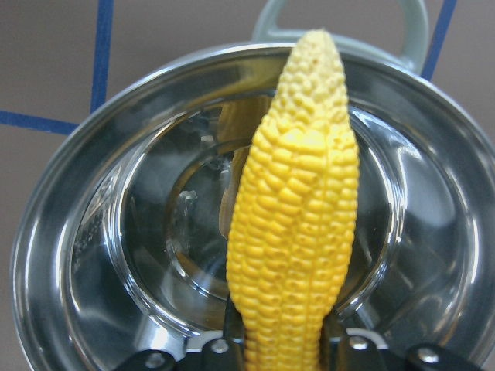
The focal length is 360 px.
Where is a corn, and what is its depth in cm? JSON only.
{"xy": [298, 223], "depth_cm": 11.4}
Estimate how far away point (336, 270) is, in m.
0.121
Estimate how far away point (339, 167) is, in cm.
11.3
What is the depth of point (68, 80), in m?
0.253
